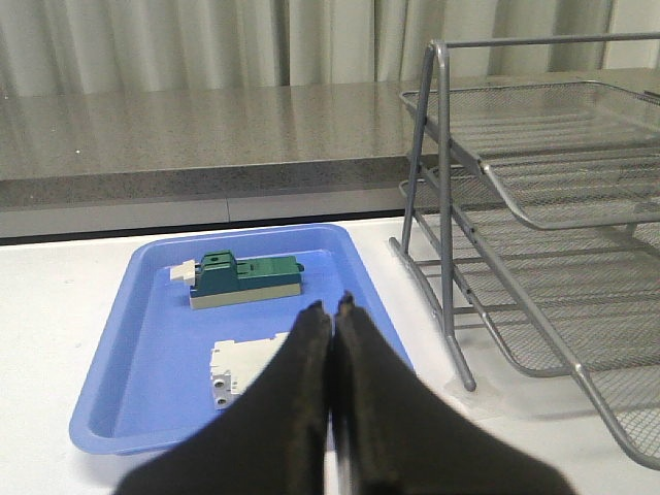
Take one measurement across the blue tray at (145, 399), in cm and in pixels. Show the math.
Physical size ≈ 27.6 cm
Edges: (89, 368), (367, 274)
Apparent size = √((367 − 89)² + (368 − 274)²) = 293 px
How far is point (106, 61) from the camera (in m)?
1.180
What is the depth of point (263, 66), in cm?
120.0
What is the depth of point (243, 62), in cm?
122.1
